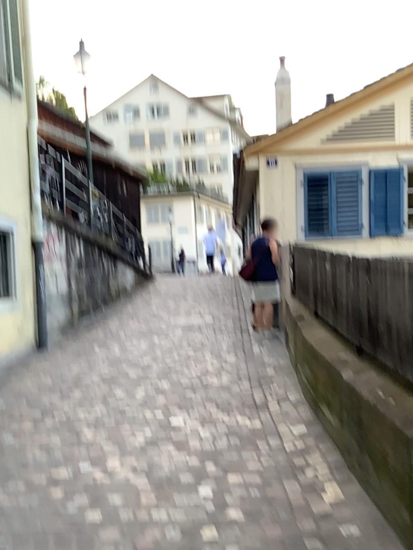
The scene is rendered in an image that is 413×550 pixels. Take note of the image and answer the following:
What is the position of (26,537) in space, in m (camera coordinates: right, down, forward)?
(-0.83, 1.22, 3.10)

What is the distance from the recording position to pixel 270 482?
12.3 ft

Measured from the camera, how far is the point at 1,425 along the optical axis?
4966mm

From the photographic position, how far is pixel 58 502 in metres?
3.49

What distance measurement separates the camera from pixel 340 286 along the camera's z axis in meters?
4.52

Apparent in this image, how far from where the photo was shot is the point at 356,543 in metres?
2.98

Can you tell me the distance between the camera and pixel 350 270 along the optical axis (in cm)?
420

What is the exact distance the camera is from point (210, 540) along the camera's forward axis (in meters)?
3.07

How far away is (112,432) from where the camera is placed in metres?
4.71

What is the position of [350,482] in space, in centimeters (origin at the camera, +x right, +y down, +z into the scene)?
(80, 116, 366)

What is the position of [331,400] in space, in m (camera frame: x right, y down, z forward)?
(0.81, 0.82, 4.33)

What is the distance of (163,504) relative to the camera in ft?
11.4
